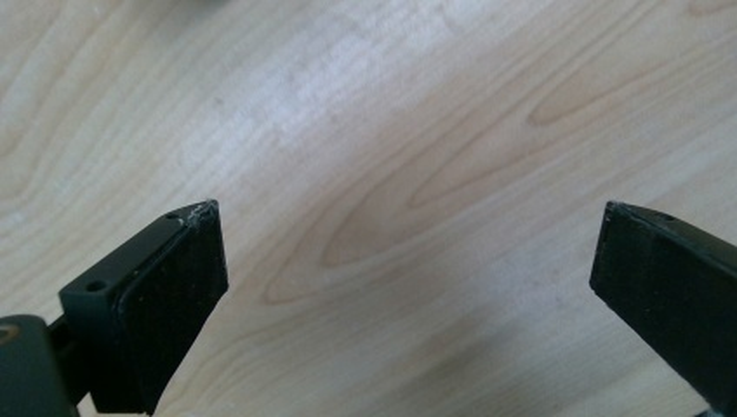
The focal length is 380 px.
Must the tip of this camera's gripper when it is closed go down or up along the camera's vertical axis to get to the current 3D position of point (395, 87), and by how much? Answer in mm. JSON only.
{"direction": "up", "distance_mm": 44}

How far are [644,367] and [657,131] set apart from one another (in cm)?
8.7

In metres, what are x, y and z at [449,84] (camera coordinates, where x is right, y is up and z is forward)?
(0.027, 0.043, 0.129)

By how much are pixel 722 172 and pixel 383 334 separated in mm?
130

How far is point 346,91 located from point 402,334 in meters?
0.09

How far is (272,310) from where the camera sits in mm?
150

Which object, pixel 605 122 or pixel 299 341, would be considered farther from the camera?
pixel 299 341

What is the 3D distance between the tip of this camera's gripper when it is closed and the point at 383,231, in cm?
2.9

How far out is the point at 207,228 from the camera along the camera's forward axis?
8.4 cm

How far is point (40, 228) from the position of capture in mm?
153

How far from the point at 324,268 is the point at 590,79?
0.11 metres

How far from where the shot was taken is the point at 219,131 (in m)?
0.14

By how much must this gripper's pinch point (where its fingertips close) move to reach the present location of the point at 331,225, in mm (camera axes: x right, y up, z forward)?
(-24, -4, 29)

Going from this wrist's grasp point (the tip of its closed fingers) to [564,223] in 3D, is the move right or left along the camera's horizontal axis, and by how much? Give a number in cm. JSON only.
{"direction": "right", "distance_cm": 6.0}

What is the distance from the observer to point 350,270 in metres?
0.14

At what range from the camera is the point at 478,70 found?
0.417 feet

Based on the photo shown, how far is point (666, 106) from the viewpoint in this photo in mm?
124

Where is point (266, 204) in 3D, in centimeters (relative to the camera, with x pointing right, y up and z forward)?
(-3.8, 0.2, 14.2)

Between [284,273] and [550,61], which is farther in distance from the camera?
[284,273]

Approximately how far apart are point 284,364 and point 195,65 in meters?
0.12

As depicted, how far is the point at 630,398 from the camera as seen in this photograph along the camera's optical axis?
0.468 ft

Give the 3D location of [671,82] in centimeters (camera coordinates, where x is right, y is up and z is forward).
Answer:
(9.9, 4.1, 12.3)

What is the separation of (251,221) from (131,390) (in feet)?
0.28

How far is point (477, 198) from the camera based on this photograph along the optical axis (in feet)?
0.44
